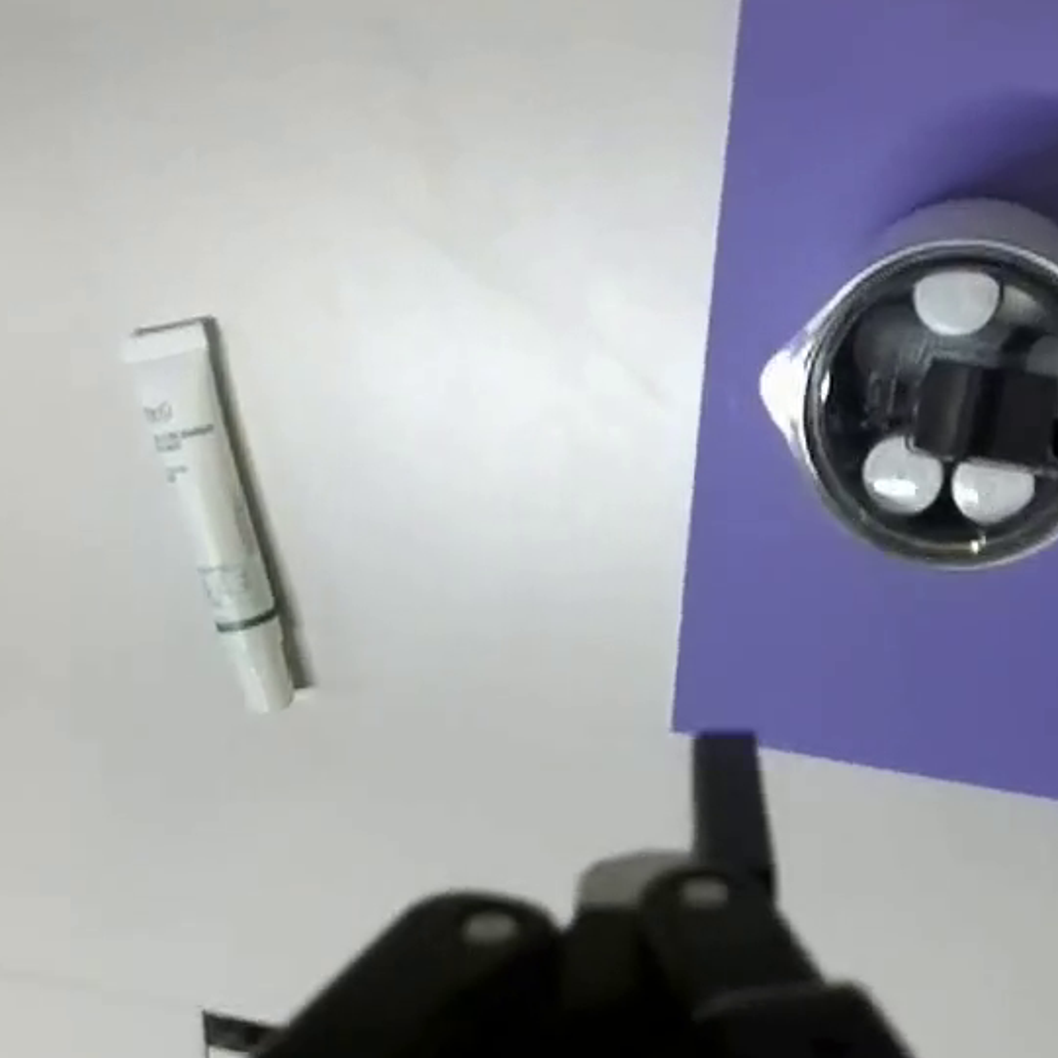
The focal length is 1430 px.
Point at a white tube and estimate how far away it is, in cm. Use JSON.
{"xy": [206, 493], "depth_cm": 51.7}
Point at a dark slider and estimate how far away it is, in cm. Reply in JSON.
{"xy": [986, 413], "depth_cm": 36.8}
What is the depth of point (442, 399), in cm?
50.0
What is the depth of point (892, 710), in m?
0.511
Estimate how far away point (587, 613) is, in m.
0.521
